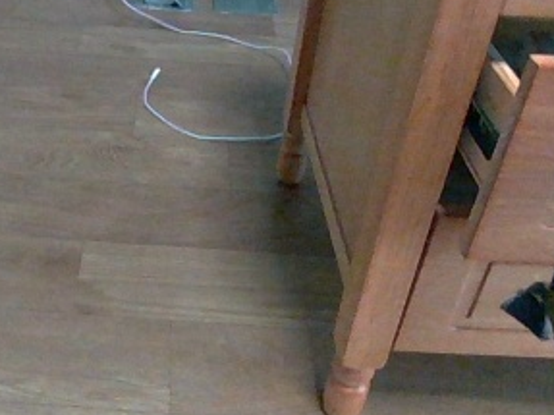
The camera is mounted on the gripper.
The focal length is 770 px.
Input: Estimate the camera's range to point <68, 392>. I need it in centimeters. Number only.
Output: 72.2
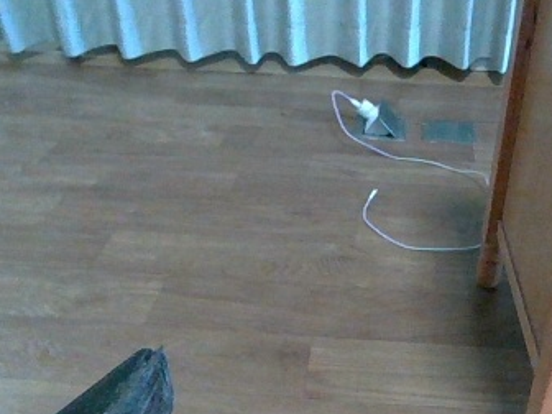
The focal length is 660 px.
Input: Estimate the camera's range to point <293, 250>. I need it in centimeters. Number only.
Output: 107.4
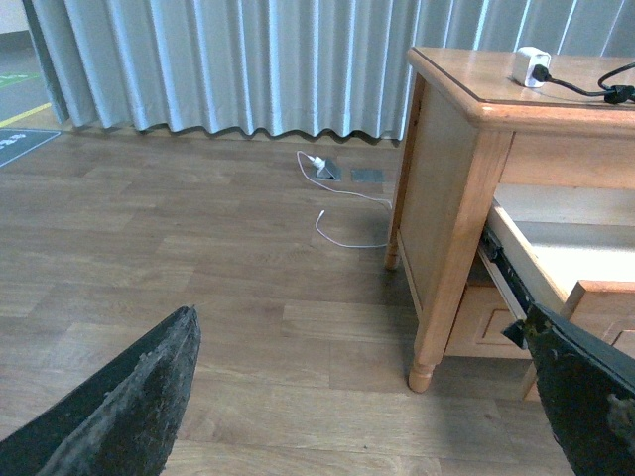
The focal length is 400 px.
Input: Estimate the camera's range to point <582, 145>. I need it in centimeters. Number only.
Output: 42.6
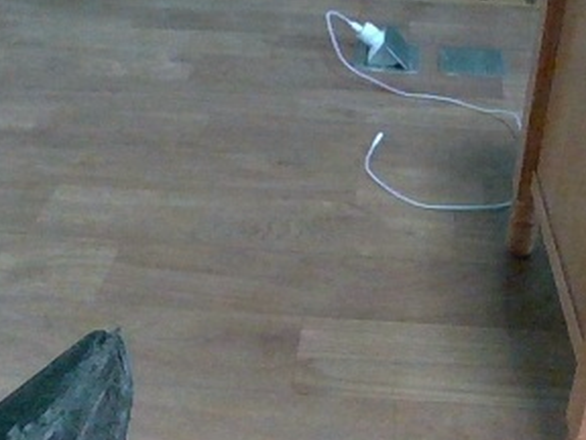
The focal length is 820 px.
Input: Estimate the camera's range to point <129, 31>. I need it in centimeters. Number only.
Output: 157.7
